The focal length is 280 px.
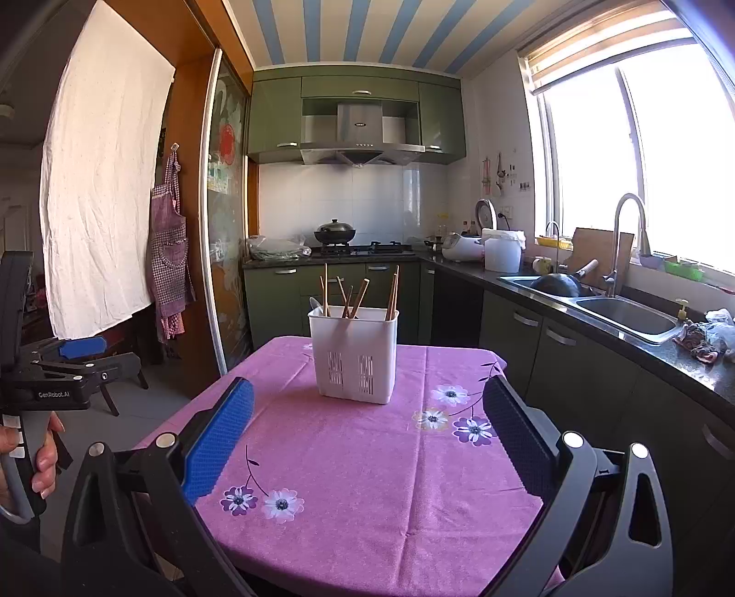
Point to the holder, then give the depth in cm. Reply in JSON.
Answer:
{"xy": [354, 358], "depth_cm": 46.2}

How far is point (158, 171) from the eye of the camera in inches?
45.23

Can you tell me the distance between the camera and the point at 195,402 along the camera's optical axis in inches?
17.80

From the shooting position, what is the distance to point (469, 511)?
24.6 centimetres

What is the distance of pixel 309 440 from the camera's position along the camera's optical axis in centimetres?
38.7

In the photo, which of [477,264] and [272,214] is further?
[272,214]

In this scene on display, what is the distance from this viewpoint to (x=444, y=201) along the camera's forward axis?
2.514 meters

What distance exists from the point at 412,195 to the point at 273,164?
1.304 meters

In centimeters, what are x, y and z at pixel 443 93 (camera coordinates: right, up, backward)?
(66.5, 177.4, -185.0)

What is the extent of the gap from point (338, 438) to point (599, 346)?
669 mm

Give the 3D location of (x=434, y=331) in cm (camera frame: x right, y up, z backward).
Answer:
(46.3, -18.7, -184.8)

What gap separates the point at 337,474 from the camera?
322 mm

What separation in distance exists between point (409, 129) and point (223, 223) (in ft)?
5.747

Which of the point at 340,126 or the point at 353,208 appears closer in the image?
the point at 340,126

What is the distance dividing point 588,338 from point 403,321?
63.32 inches

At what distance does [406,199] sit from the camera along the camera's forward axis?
247.2 cm

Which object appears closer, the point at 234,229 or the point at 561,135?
the point at 561,135

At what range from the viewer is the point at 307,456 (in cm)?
35.4
